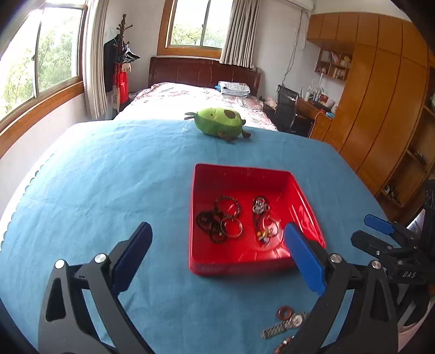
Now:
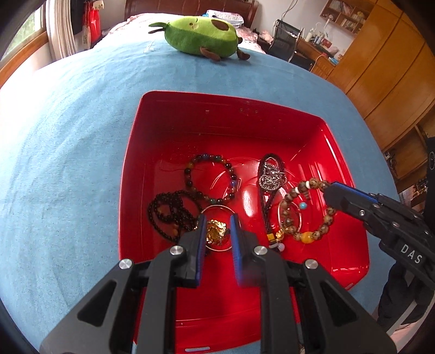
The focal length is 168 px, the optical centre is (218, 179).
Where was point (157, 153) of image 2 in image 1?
[199, 194]
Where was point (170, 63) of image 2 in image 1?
[200, 143]
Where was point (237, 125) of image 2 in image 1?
[240, 181]
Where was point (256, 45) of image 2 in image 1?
[262, 113]
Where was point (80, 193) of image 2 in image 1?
[155, 209]
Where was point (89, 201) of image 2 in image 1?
[162, 213]
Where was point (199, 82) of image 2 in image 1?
[219, 157]
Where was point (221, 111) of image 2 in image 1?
[232, 174]
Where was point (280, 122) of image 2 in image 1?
[264, 177]
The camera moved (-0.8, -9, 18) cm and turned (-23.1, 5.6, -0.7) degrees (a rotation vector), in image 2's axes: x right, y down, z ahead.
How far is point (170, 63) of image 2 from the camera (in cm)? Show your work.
Same point in image 1: (200, 143)
Lens distortion: too large to triangulate
Depth: about 28.3 cm
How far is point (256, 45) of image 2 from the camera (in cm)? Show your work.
Same point in image 1: (262, 113)
Lens distortion: too large to triangulate
Depth: about 140.0 cm
